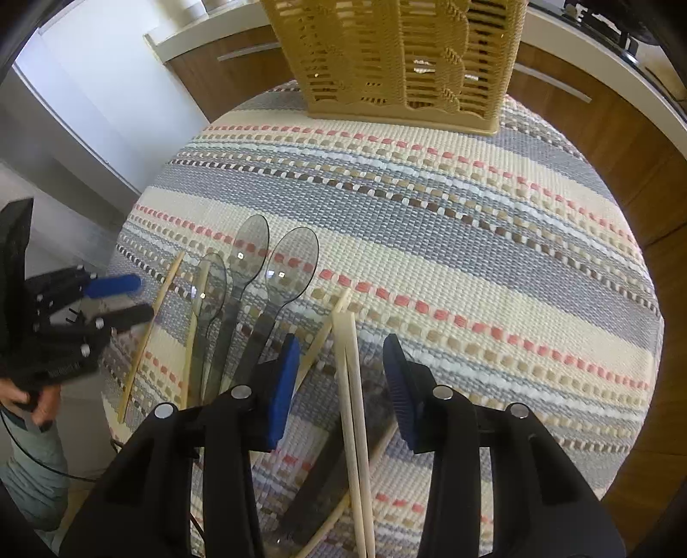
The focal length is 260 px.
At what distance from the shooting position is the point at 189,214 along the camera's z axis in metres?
0.22

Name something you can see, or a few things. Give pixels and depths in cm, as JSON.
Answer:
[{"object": "striped mat", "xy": [472, 215], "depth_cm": 16.7}]

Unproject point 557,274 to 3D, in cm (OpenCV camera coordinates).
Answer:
(15.3, -0.3, 14.2)

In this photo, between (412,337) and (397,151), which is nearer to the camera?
(412,337)

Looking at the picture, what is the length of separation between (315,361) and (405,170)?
0.15 meters

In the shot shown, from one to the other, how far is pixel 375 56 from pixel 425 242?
0.14m

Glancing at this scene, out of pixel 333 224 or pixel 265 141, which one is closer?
pixel 333 224

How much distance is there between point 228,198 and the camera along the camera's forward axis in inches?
8.45

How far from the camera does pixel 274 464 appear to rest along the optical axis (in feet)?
0.47

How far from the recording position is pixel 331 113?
0.709 ft

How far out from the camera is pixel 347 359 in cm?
15.4

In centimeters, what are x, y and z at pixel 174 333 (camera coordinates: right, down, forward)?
(-14.2, 4.6, 18.6)

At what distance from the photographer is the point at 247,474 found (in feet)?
0.15

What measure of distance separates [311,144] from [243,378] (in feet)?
0.66

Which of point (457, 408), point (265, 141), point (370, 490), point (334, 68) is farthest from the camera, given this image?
point (265, 141)

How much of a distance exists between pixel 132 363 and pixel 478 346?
29.5cm

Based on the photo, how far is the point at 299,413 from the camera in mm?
152

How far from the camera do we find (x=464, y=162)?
18.0cm
